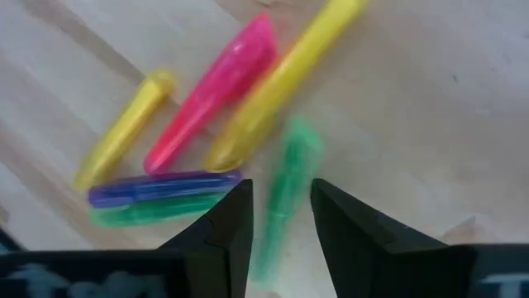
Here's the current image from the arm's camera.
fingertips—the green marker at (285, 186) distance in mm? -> 3 mm
